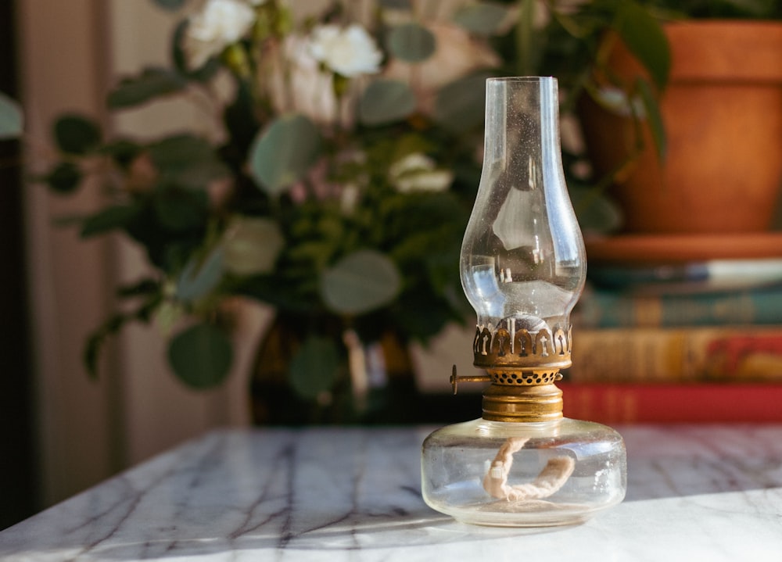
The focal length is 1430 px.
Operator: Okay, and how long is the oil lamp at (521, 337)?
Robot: about 19.2 cm
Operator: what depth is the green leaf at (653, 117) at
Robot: about 82.0 cm
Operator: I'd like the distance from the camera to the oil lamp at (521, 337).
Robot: about 60.4 cm
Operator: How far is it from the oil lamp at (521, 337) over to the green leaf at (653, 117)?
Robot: about 26.4 cm
